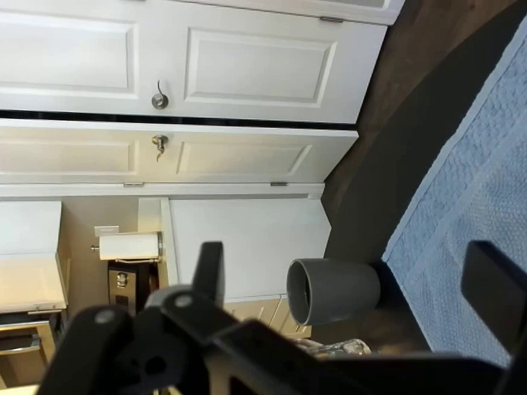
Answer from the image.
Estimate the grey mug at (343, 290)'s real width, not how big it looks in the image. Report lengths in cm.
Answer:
Approximately 8.2 cm.
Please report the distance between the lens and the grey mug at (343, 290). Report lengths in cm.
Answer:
That's 57.7 cm.
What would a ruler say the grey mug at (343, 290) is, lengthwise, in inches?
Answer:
That's around 5.1 in.
